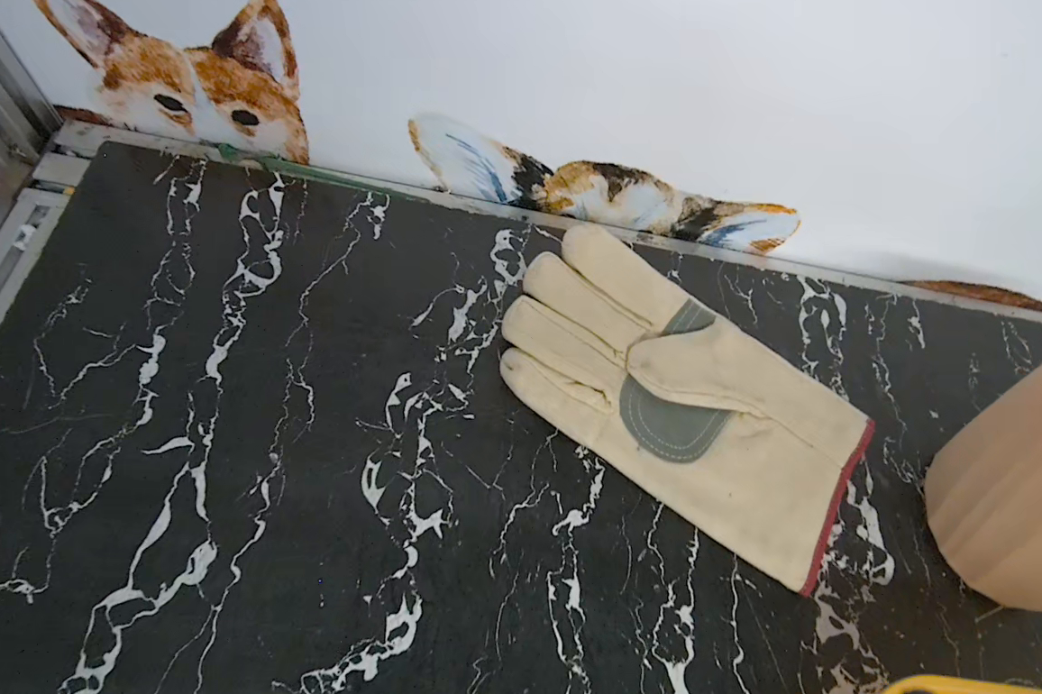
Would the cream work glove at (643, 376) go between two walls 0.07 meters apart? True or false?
False
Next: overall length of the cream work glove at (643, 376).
24.0 centimeters
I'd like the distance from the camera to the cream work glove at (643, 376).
38.2 centimeters
